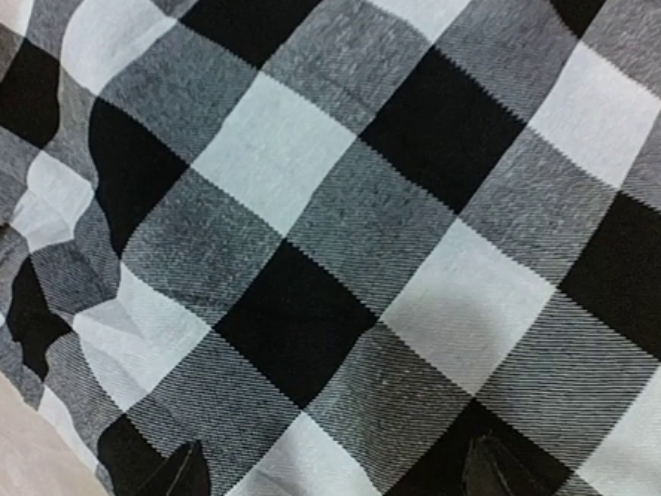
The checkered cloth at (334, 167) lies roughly 9.1 centimeters from the fingertips.
